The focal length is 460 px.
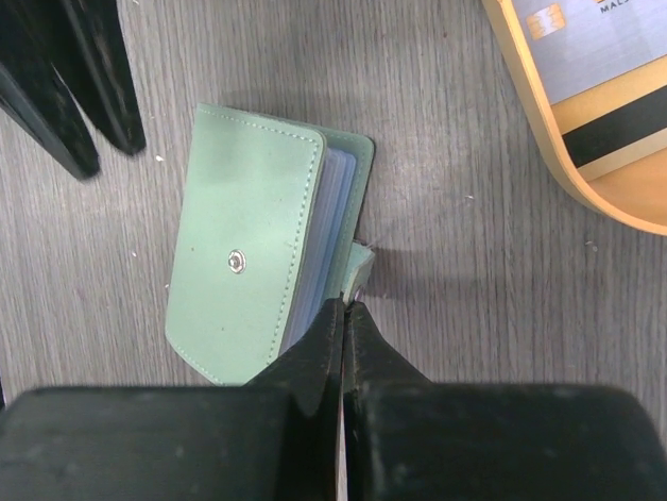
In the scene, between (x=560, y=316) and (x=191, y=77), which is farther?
(x=191, y=77)

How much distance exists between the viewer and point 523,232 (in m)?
0.172

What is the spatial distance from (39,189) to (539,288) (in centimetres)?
24.7

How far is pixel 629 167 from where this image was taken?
6.01 inches

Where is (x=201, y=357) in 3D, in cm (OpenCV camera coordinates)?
(-5.3, 4.3, 18.6)

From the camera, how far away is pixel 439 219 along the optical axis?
0.594 ft

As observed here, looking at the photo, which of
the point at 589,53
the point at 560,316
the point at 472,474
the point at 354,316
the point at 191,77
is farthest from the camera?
the point at 191,77

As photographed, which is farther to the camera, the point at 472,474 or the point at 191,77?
the point at 191,77

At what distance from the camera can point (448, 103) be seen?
17.4cm

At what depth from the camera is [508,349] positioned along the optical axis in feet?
0.590

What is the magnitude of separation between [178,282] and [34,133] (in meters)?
0.088

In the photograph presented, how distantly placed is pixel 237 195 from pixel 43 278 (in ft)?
0.500

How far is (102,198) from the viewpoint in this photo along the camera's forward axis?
0.232m

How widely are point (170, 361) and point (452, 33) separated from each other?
196 millimetres

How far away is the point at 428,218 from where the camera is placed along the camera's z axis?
0.599 feet

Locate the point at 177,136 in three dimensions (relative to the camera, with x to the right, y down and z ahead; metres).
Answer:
(-0.071, -0.052, 0.213)

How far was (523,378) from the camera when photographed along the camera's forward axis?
179 millimetres

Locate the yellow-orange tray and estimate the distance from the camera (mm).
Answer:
(650, 202), 151 mm
